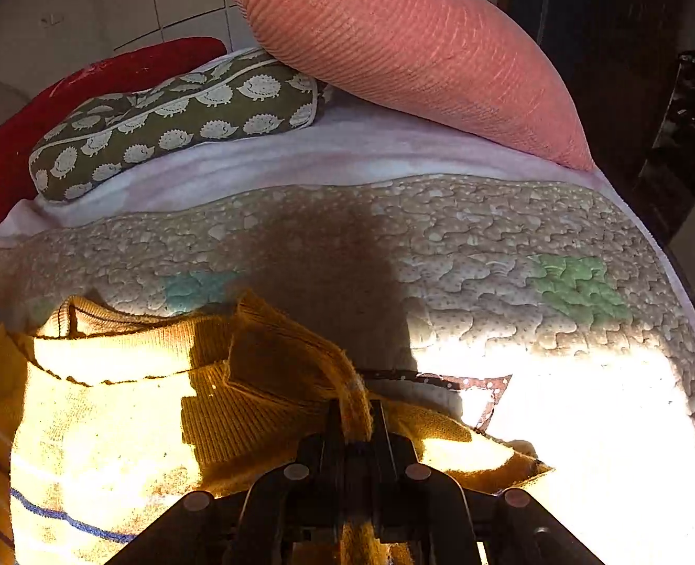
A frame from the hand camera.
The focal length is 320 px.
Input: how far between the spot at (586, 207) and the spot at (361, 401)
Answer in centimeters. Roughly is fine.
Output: The spot at (586, 207) and the spot at (361, 401) are 28cm apart.
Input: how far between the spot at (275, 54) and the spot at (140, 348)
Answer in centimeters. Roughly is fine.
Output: The spot at (275, 54) and the spot at (140, 348) are 28cm apart.
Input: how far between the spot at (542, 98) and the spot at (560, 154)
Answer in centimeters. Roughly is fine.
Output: The spot at (542, 98) and the spot at (560, 154) are 8cm apart.
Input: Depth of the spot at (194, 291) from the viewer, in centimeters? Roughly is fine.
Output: The distance from the camera to the spot at (194, 291) is 19cm.
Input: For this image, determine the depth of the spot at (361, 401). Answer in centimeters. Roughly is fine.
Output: The camera is separated from the spot at (361, 401) by 10cm.
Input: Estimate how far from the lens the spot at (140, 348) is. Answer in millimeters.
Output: The camera is separated from the spot at (140, 348) by 136mm.
